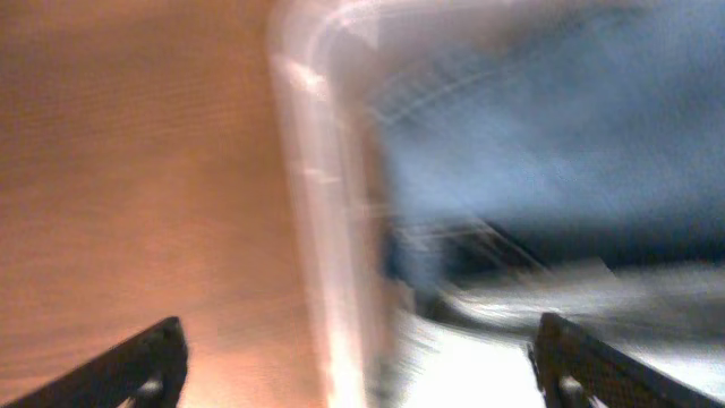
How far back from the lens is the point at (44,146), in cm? 28.9 centimeters.
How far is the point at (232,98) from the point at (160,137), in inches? 2.6 inches.
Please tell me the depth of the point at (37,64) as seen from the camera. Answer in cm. 29.0 centimeters.
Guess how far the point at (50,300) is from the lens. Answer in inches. 11.3 inches.
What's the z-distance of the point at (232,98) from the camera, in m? 0.285 meters.
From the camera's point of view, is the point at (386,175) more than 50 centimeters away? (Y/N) N.
